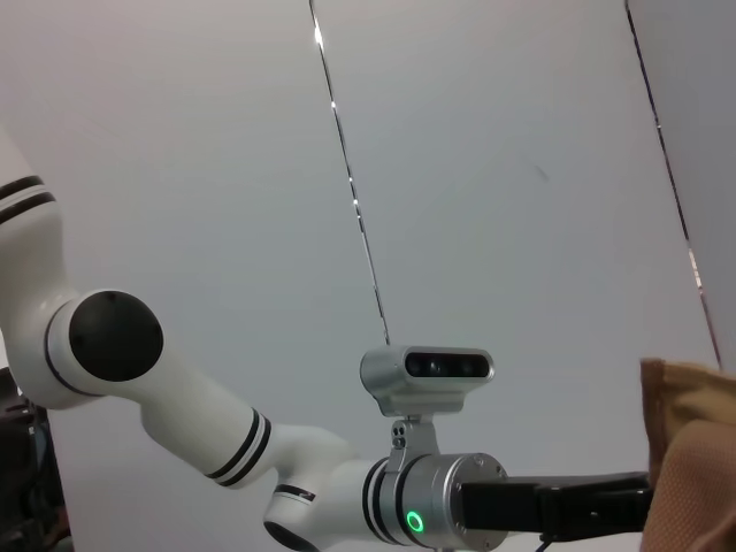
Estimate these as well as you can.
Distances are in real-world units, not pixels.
- Length of the straight line joining the spot at pixel x=499, y=248 and the spot at pixel x=202, y=136? No need to be exact.
- 15 inches
- the depth at the spot at pixel x=205, y=326? No need to be exact.
- 31 inches
- I'm wondering how far the spot at pixel x=332, y=209 is from the spot at pixel x=606, y=140. No need to be exact.
- 13 inches
- Give me the range from the camera to the spot at pixel x=202, y=136. No need to be exact.
- 31 inches
